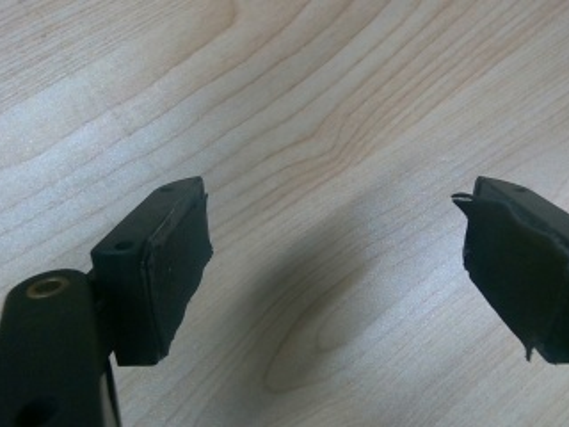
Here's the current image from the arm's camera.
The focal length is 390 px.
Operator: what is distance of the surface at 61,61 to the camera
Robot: 14.2 centimetres
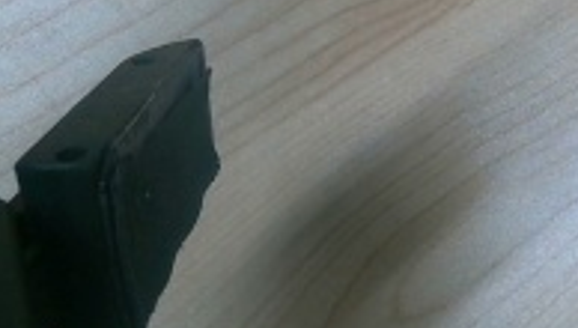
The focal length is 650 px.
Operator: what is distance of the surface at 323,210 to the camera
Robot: 13.5 centimetres
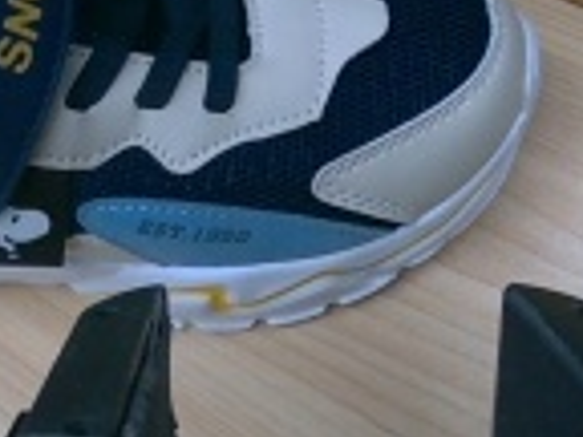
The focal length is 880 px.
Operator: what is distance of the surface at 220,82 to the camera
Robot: 18.5 centimetres
